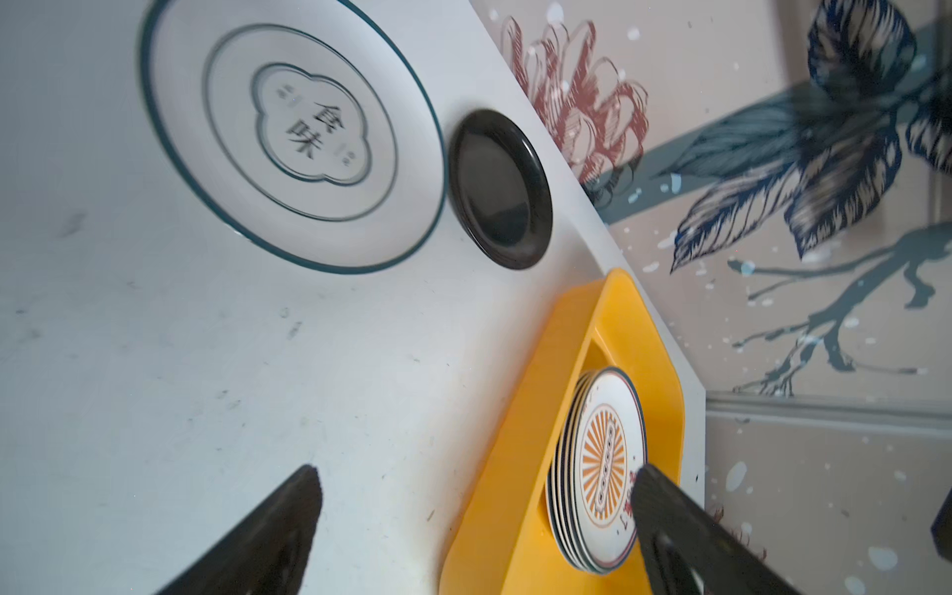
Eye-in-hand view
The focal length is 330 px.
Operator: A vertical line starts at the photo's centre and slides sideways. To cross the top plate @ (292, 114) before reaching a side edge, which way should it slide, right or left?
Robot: left
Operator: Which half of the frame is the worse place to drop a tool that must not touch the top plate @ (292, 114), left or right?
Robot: left
